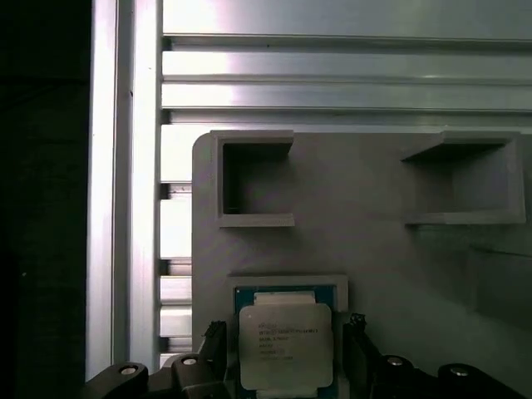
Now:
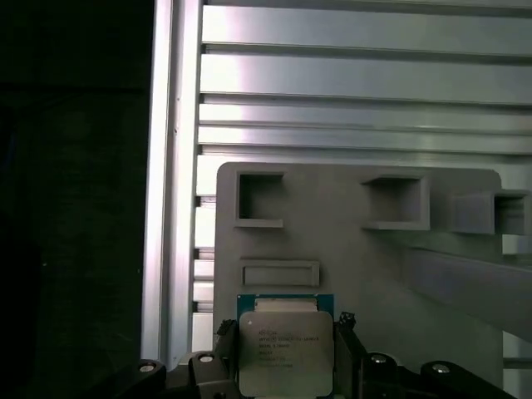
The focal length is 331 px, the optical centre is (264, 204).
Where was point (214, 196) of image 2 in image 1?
[188, 183]
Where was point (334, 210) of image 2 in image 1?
[363, 199]
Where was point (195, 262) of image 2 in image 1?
[162, 279]
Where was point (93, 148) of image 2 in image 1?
[73, 147]
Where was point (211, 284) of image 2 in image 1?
[186, 310]
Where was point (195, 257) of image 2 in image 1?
[162, 271]
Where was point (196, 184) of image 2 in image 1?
[160, 167]
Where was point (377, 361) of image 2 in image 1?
on the gripper
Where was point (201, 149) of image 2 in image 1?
[168, 116]
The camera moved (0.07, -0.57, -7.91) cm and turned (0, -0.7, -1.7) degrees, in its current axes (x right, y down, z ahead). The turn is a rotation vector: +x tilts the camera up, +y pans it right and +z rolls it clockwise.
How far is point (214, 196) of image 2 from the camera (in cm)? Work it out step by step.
Match in image 1: (188, 183)
Lens distortion: small
Corrected for the turn = (188, 183) rotated by (0, 0.7, 1.7) degrees = (193, 181)
Parallax in x = 193 − 214 = -21 px
Pixels from centre = 193 − 264 = -71 px
Depth = (focal length × move right − pixels from centre × move ahead) ÷ parallax = (331 × 0.07 − (-71) × (-7.91)) ÷ (-21) = (23.17 − 561.61) ÷ (-21) = -538.44 ÷ (-21) = 25.6 cm
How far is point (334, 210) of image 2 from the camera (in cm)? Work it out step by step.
Match in image 1: (363, 199)
Lens distortion: small
Corrected for the turn = (363, 199) rotated by (0, 0.7, 1.7) degrees = (368, 202)
Parallax in x = 368 − 334 = 34 px
Pixels from centre = 368 − 264 = 104 px
Depth = (focal length × move right − pixels from centre × move ahead) ÷ parallax = (331 × 0.07 − 104 × (-7.91)) ÷ 34 = (23.17 − (-822.64)) ÷ 34 = 845.81 ÷ 34 = 24.9 cm
